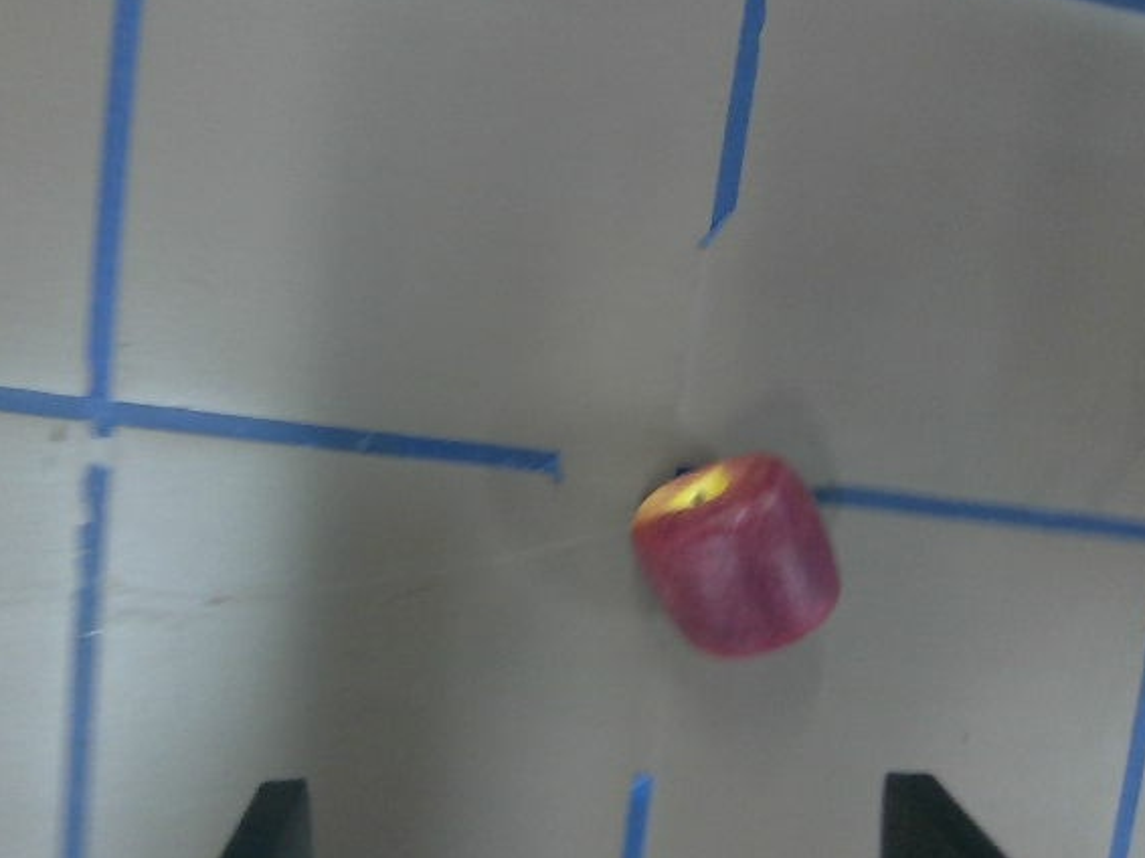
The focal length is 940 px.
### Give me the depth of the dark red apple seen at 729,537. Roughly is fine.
13 in

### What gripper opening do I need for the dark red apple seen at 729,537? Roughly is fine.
3 in

